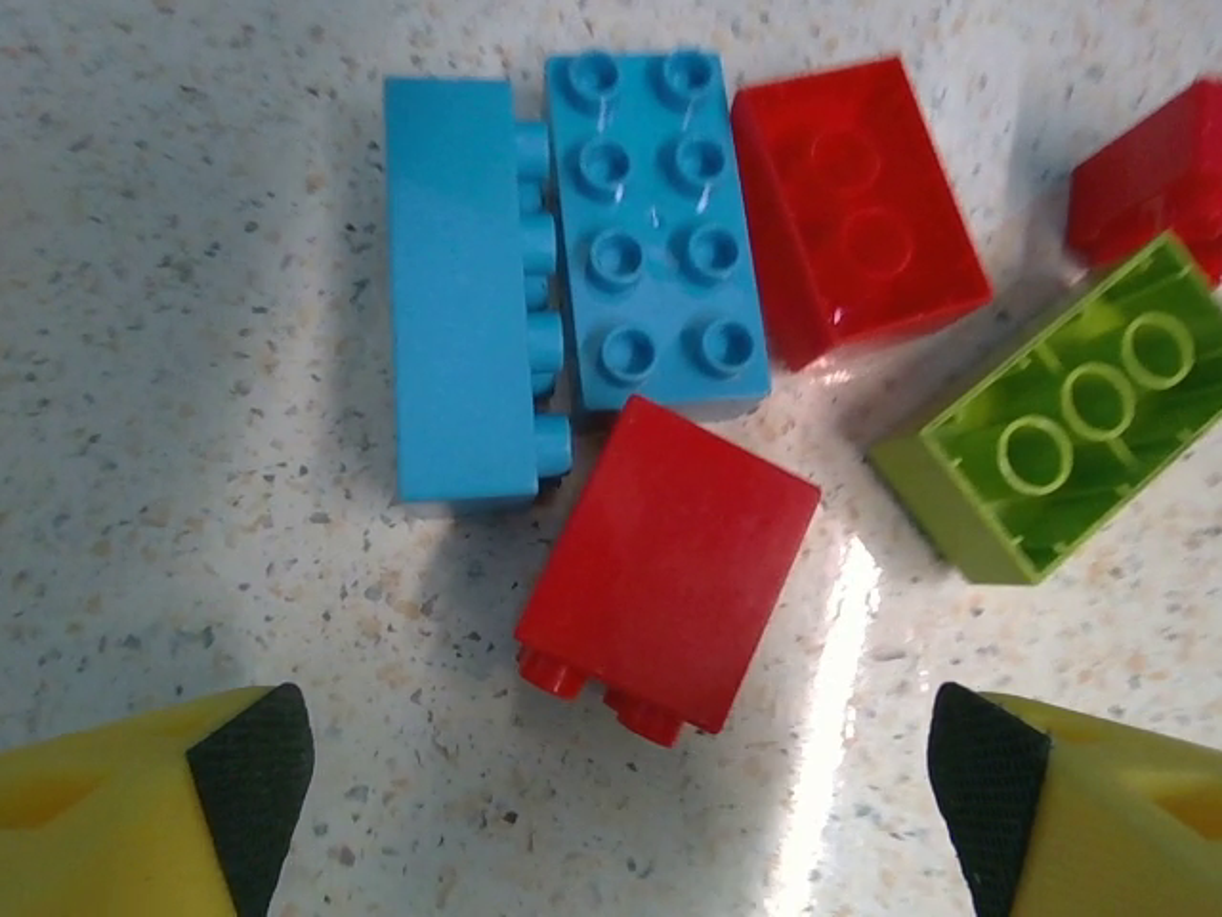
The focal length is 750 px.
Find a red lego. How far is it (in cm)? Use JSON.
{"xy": [652, 602], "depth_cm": 10.2}
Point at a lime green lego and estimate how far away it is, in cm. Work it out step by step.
Location: (1020, 463)
Edges: (1018, 342), (1131, 495)
Apparent span = sqrt((1131 - 1018)**2 + (495 - 342)**2) = 190 px
Actual span ~ 3.2 cm
Distance from the camera = focal length * actual span / apparent span = 750 * 3.2 / 190 = 12.6 cm
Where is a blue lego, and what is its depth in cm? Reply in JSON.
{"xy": [472, 230], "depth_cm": 10.8}
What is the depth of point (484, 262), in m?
0.107
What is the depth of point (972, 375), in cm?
13.7
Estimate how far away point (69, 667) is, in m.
0.119
